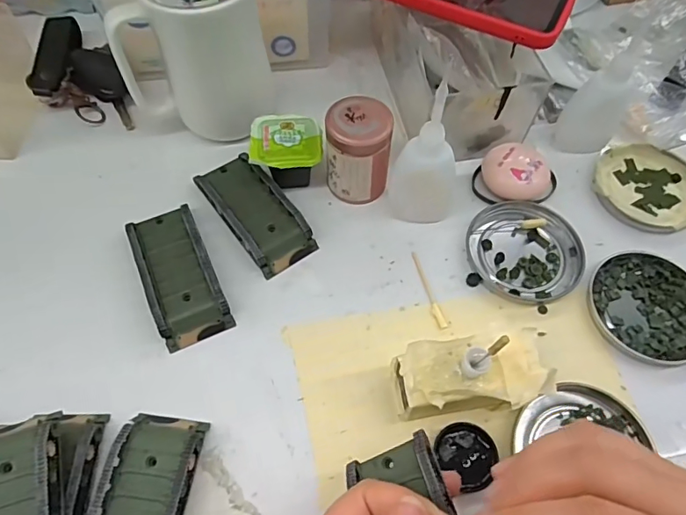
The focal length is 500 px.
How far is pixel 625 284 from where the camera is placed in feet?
1.104

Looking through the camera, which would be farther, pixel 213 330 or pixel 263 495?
pixel 213 330

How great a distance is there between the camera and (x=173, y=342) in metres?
0.312

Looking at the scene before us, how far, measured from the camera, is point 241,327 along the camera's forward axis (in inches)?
12.69

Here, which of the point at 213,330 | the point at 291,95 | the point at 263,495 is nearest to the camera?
the point at 263,495

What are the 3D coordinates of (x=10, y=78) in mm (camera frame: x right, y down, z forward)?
(-249, -134, 382)

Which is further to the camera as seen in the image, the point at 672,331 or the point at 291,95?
the point at 291,95

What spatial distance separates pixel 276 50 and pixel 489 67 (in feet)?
0.590

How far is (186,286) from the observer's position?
32.2 cm

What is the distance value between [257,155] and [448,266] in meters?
0.152

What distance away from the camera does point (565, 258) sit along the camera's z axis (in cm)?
34.6

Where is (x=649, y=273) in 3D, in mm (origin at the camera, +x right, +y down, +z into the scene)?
(212, 11, 338)

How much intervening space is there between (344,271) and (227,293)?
0.262ft

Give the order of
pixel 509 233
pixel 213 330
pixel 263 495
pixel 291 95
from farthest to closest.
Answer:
pixel 291 95 → pixel 509 233 → pixel 213 330 → pixel 263 495

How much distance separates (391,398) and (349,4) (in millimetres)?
354

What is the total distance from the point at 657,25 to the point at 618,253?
0.267 meters

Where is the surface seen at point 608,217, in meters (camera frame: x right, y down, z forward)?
(0.198, -0.030, 0.366)

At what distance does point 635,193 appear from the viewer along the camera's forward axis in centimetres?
37.7

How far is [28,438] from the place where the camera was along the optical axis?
0.262 metres

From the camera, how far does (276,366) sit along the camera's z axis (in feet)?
1.014

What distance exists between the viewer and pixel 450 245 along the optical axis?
353mm

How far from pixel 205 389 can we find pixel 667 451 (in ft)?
0.908

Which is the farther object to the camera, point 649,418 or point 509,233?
point 509,233
